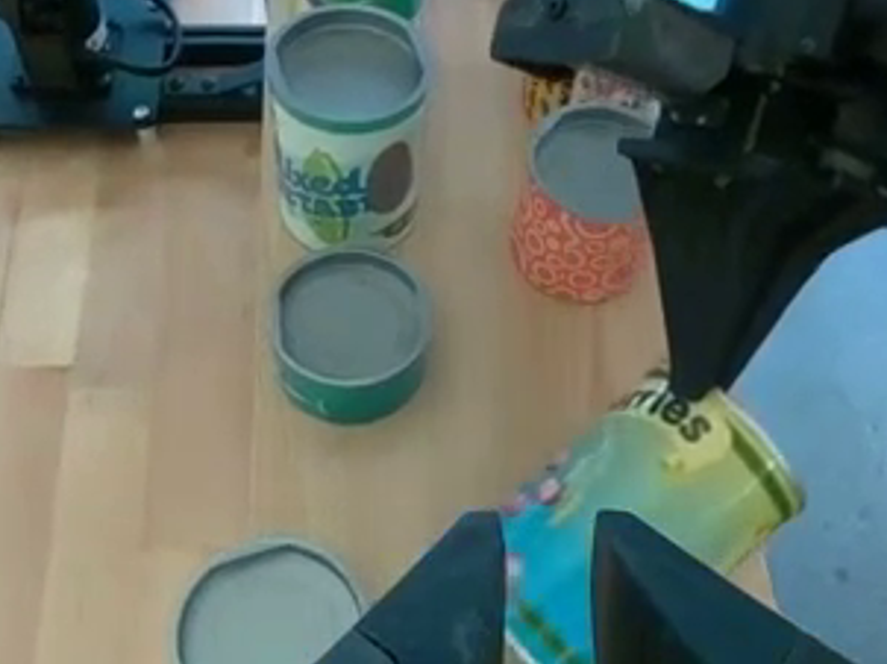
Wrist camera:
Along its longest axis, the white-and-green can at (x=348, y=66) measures 9.5 cm.
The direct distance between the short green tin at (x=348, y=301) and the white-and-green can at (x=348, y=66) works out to 9.2 cm.
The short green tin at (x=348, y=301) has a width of 6.1 cm.
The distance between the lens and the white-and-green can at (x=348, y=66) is 37.2 cm.
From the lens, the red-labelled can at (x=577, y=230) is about 38.7 cm away.
